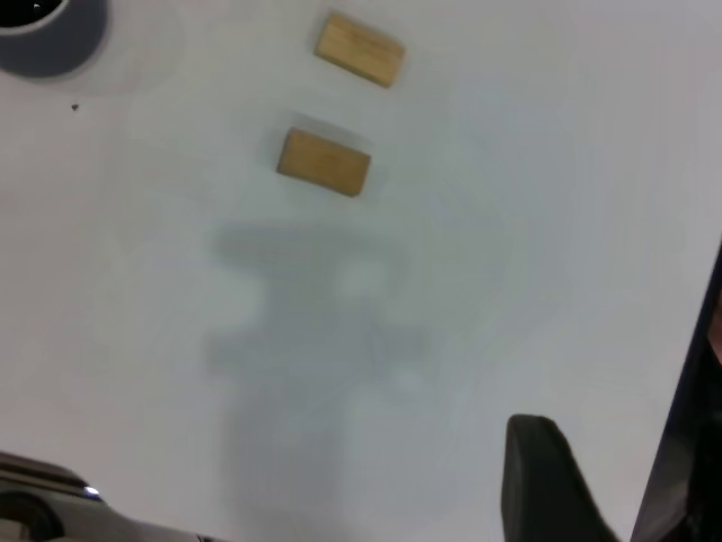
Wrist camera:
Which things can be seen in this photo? Two wooden blocks, a partly visible grey cup-like object, a tiny dark speck, a white surface, a shadow, and some dark and metallic parts at the edges.
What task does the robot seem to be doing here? It may be getting ready to pick up or move small objects on the white surface, though nothing is being gripped yet.
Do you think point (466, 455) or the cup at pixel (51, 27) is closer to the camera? the cup at pixel (51, 27)
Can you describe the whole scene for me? A pale, smooth surface fills most of the view, with two small wooden blocks near the top and part of a dark grey cup-like object in the top left corner. A soft shadow falls across the middle of the surface. Dark and metallic parts show along the bottom and right edges.
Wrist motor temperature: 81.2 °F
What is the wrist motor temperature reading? 81.2 °F
